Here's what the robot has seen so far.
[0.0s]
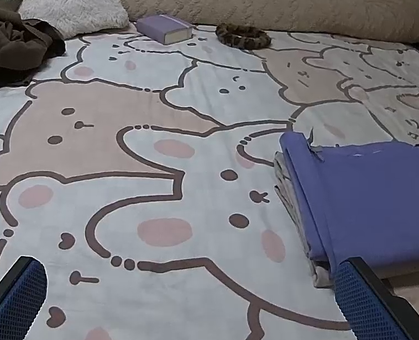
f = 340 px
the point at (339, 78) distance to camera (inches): 31.5
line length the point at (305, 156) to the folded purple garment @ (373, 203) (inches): 4.1
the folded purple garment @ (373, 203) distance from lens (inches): 15.3
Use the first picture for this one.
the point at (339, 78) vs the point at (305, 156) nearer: point at (305, 156)
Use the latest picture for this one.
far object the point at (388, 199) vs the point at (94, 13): point at (94, 13)
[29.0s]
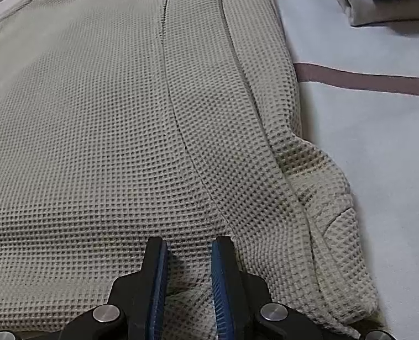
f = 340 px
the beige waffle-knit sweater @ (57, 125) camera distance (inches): 6.1
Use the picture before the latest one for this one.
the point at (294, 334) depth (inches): 11.8
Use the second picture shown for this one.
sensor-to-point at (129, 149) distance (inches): 5.3
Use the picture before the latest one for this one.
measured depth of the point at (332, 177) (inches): 16.5
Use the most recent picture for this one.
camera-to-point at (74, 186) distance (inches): 5.1
